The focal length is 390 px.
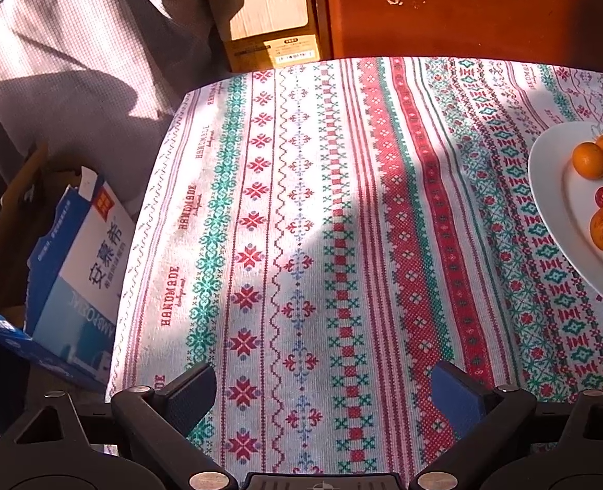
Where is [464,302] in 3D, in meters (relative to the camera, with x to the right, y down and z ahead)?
(0.094, 0.032, 0.209)

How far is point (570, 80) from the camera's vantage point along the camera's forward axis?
32.0 cm

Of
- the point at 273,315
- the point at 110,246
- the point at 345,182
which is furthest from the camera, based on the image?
the point at 110,246

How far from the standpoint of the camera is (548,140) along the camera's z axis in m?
0.259

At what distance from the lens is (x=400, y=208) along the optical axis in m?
0.254

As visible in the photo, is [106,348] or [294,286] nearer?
[294,286]

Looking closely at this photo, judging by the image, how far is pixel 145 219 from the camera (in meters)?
0.283

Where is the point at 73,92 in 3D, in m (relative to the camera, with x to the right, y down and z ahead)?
(-0.294, -0.201, 0.413)

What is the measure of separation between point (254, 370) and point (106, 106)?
1.389 ft

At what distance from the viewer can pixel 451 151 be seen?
0.903 ft

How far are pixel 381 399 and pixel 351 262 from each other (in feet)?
0.278

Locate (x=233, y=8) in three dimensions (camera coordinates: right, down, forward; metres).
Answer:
(-0.093, -0.311, 0.439)

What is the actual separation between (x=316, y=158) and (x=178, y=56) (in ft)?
1.013

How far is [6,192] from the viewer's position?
1.165 ft

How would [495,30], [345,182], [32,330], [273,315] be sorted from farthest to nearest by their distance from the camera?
[32,330], [495,30], [345,182], [273,315]

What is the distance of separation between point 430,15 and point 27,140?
0.515m

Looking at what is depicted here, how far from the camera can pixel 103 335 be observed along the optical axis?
469 mm

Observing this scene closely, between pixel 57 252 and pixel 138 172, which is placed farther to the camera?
pixel 138 172

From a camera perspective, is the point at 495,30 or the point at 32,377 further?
the point at 32,377

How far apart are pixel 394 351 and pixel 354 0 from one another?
31.6 centimetres

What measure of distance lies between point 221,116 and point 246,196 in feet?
0.343

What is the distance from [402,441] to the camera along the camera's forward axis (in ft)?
0.558

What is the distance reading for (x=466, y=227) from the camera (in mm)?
238
